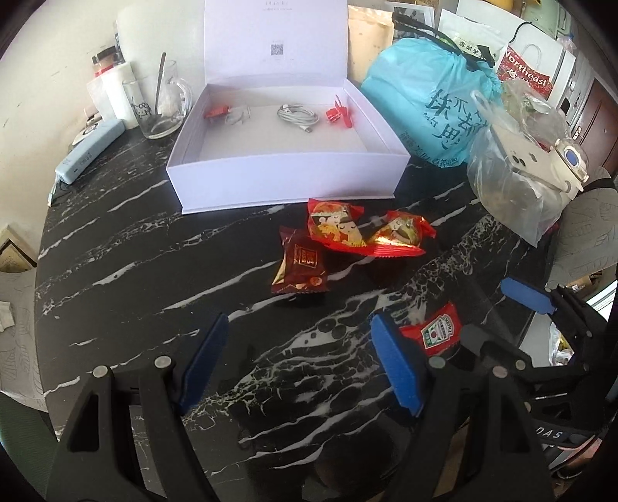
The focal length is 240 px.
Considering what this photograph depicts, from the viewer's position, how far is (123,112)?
0.287 meters

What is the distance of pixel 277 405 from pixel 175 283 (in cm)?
12.7

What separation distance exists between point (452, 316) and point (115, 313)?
29.7cm

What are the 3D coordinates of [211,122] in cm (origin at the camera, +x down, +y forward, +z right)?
(-18.4, 29.5, -13.0)

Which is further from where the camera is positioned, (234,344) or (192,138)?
(192,138)

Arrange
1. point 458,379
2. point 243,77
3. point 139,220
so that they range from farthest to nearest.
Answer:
point 243,77 → point 139,220 → point 458,379

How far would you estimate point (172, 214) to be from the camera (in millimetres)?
217

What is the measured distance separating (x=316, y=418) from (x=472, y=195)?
32.9 cm

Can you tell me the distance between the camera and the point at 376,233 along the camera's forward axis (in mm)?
184

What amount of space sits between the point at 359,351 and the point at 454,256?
0.144 metres

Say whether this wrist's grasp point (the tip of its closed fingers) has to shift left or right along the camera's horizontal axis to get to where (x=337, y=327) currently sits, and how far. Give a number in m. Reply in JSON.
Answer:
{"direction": "right", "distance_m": 0.028}

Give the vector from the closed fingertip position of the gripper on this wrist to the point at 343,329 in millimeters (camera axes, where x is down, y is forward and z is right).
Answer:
(27, 40, 33)

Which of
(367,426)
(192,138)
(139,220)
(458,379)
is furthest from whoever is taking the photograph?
(192,138)

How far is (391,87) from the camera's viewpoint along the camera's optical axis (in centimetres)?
24.2

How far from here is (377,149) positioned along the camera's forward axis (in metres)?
0.256

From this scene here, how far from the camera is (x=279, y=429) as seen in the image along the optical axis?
129mm

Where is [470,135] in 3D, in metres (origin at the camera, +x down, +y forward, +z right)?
(-0.150, 0.231, 0.226)

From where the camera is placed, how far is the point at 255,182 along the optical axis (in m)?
0.201

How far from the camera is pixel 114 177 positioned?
0.812ft

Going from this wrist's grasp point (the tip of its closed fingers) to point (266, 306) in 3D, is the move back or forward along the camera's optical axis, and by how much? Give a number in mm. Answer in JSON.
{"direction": "forward", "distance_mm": 46}

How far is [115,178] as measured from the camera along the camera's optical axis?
0.246 m

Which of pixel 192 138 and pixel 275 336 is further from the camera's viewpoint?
pixel 192 138

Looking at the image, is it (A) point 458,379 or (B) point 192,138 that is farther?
(B) point 192,138

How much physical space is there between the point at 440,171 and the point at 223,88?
0.348 meters

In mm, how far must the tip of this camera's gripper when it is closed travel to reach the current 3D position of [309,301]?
51

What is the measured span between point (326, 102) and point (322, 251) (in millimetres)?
287

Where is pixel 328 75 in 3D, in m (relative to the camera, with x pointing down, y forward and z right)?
(-0.273, 0.302, 0.044)
